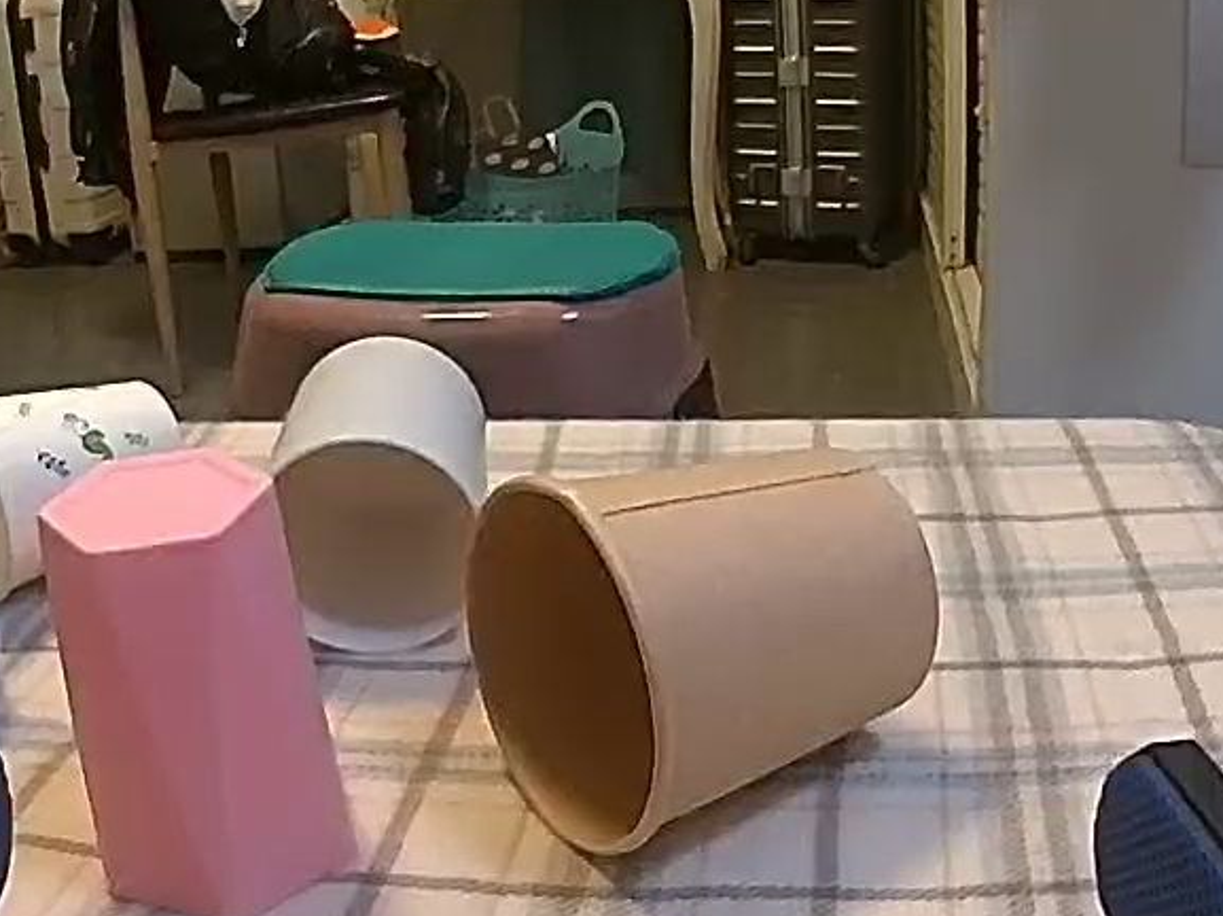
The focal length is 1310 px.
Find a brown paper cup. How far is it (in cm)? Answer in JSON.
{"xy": [670, 635], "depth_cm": 25.9}
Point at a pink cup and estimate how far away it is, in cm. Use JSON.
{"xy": [164, 558], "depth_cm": 25.3}
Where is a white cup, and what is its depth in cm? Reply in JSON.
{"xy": [1, 461], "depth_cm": 39.5}
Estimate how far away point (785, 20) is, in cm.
233.1
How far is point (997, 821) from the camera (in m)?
0.28
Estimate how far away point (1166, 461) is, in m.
0.46
